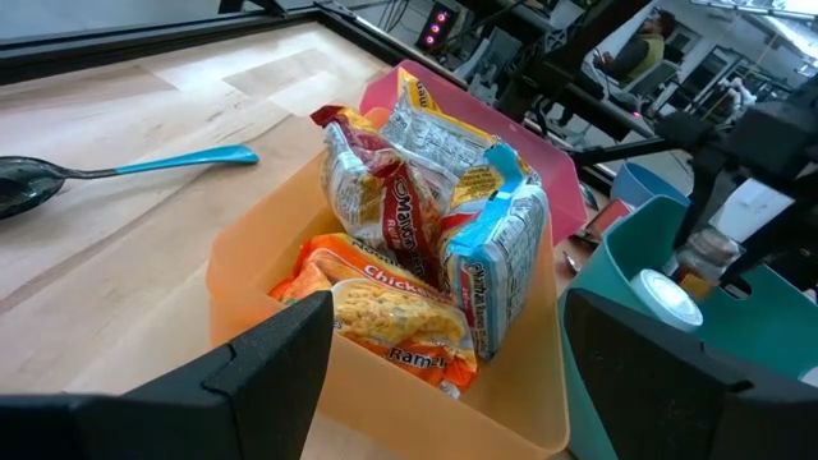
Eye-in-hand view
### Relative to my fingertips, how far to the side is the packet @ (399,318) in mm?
left: 17 mm

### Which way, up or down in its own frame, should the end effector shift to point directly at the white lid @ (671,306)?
down

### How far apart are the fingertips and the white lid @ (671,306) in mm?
201 mm

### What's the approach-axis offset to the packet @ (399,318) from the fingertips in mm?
93 mm

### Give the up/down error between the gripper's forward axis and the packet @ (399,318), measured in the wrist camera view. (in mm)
down: 61 mm

